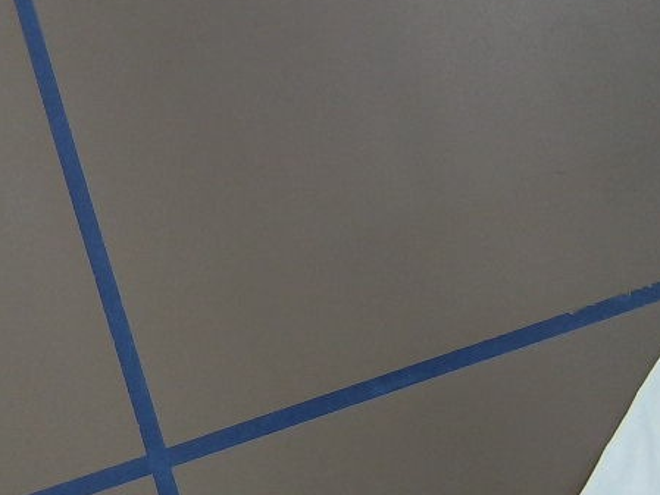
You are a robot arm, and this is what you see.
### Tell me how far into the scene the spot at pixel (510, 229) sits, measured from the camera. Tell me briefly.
0.381 meters from the camera.

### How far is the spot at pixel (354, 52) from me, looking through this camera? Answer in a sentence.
That's 0.396 meters.

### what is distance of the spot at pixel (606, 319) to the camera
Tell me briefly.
0.375 meters.

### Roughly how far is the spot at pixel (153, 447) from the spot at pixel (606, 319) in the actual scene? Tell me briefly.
~0.250 meters

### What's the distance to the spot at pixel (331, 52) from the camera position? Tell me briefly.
Roughly 0.395 meters.

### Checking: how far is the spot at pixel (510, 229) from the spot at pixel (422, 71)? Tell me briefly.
Roughly 0.103 meters.

